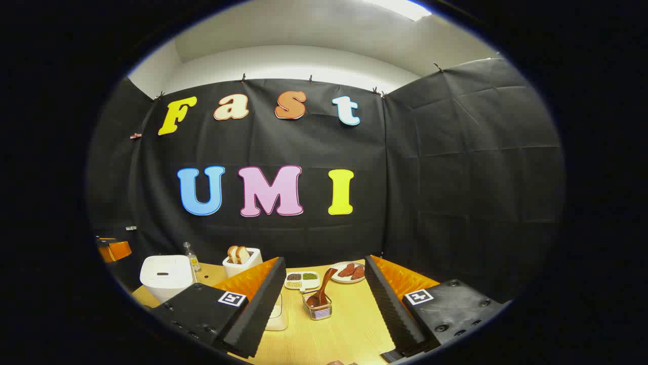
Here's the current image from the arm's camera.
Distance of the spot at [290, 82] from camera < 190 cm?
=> yep
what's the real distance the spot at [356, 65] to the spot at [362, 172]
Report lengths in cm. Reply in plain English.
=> Straight-line distance, the spot at [356, 65] to the spot at [362, 172]: 140.4 cm.
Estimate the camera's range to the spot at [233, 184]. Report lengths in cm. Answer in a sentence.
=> The z-distance from the camera to the spot at [233, 184] is 81.2 cm.
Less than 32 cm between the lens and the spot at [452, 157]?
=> nope
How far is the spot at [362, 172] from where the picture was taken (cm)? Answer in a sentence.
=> The spot at [362, 172] sits 104.0 cm from the camera.
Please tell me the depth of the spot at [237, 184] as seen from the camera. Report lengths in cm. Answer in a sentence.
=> The range from the camera to the spot at [237, 184] is 82.2 cm.
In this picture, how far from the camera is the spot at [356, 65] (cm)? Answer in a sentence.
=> The spot at [356, 65] is at a depth of 125.3 cm.
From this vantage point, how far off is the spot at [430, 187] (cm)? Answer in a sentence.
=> The z-distance from the camera to the spot at [430, 187] is 79.8 cm.
